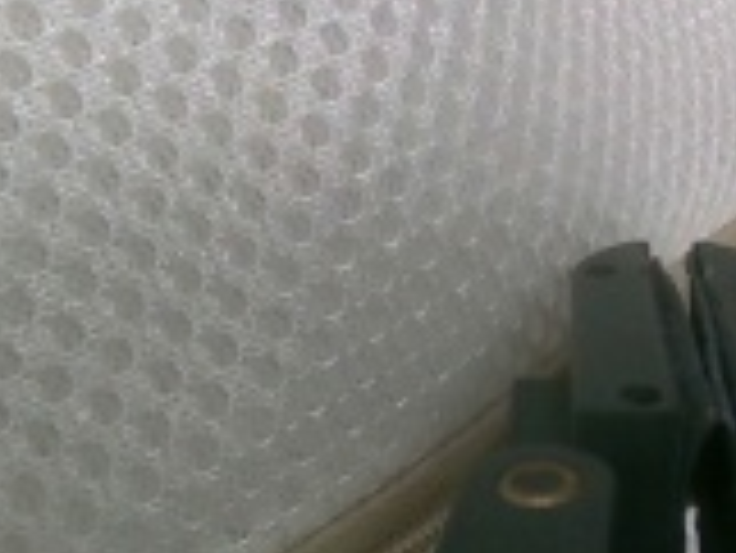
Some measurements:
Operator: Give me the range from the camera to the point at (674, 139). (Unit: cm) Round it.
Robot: 12
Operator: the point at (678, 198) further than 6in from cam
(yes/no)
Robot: no
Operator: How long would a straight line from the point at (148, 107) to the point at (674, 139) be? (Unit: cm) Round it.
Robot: 7
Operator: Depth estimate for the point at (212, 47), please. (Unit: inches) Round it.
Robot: 4
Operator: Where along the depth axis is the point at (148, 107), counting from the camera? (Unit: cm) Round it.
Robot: 9
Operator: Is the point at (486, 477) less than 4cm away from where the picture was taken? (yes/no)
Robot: no
